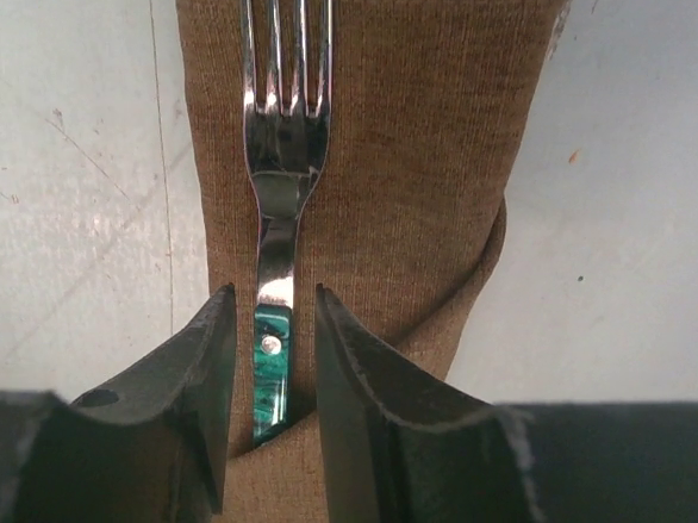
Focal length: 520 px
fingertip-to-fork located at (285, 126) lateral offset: 3mm to the right.
